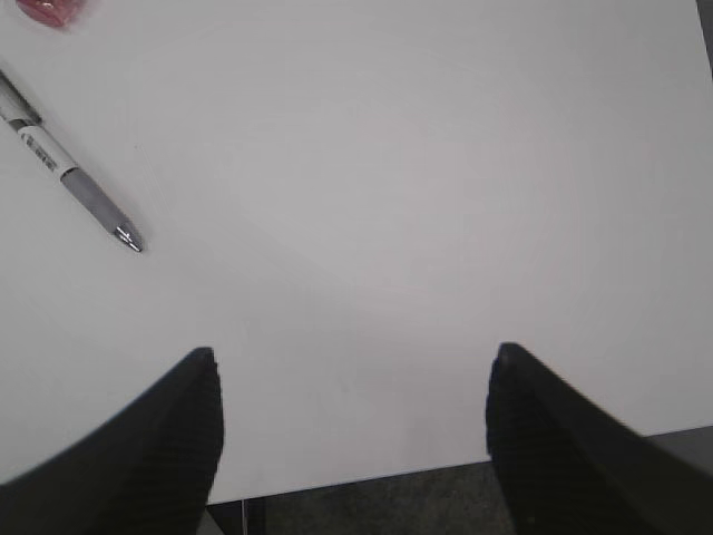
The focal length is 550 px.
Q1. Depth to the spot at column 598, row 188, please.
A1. Approx. 34.0 cm.

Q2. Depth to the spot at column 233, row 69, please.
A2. Approx. 31.9 cm.

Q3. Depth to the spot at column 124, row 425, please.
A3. Approx. 8.5 cm.

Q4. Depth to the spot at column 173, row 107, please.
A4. Approx. 31.1 cm.

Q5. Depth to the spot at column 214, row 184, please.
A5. Approx. 30.8 cm.

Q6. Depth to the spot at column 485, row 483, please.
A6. Approx. 95.6 cm.

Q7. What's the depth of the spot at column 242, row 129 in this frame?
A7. Approx. 31.5 cm.

